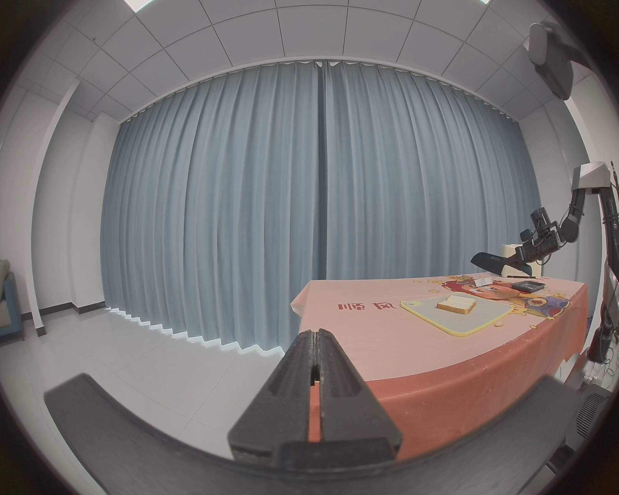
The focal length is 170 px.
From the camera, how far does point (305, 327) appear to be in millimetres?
287

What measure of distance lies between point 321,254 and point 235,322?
90.0cm

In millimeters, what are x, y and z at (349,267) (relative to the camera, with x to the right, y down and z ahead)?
(285, 142, 1175)

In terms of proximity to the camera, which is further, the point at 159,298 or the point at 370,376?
the point at 159,298

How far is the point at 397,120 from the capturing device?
1.127 meters

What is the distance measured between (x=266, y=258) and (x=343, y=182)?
0.800 meters

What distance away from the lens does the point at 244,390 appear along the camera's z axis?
2.641 ft

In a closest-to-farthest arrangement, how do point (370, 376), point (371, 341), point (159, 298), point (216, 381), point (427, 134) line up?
1. point (370, 376)
2. point (371, 341)
3. point (216, 381)
4. point (427, 134)
5. point (159, 298)

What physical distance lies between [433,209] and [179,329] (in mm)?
2468

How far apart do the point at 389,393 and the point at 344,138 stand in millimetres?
1454

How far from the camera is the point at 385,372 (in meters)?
0.162

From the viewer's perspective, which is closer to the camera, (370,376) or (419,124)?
(370,376)

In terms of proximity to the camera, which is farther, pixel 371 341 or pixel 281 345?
pixel 281 345

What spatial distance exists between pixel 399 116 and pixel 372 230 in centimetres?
107.8

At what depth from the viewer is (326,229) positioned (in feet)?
3.851

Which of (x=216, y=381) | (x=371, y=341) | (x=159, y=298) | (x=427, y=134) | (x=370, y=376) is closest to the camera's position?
(x=370, y=376)

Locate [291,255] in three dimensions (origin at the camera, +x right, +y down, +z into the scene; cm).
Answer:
(-12.6, 5.2, 119.5)

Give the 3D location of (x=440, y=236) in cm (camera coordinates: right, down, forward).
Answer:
(106.2, -9.5, 114.3)

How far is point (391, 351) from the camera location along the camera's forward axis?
20.3 centimetres

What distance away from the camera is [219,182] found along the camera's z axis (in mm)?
1191

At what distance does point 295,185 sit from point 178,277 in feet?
4.169

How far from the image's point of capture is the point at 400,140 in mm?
1133

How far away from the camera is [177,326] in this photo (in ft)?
4.049
